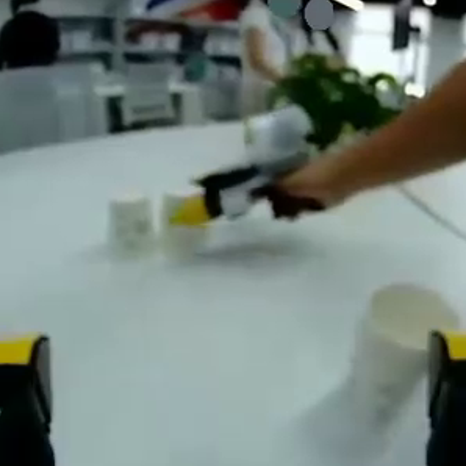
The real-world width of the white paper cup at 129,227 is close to 5.6 cm.
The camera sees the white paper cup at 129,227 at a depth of 40.2 cm.
